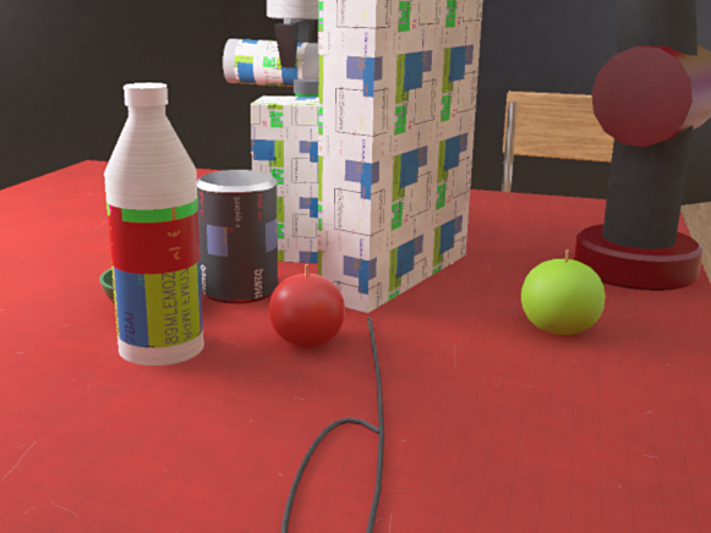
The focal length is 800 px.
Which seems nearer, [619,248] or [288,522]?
[288,522]

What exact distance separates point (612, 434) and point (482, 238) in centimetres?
42.2

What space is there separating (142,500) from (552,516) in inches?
8.96

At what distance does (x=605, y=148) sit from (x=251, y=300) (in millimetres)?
1972

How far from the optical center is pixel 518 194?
44.40 inches

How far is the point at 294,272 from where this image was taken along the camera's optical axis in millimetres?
812

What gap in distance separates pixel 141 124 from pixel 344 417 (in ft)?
0.823

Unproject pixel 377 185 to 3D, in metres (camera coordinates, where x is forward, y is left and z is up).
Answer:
(0.683, -0.019, 0.069)

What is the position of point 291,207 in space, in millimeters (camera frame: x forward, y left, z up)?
(819, 65, 61)

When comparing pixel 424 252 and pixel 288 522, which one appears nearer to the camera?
pixel 288 522

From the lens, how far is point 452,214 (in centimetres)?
82.1

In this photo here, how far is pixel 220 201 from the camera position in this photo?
2.271 ft

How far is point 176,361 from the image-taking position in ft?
2.004

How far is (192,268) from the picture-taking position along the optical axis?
0.602 metres

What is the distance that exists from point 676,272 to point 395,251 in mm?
269

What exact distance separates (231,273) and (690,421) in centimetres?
38.3

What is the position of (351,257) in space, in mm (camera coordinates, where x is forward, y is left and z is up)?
(705, 3, 8)

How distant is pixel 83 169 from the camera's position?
1.241 m

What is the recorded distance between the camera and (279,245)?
0.834 meters

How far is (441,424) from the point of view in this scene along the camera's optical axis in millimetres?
537
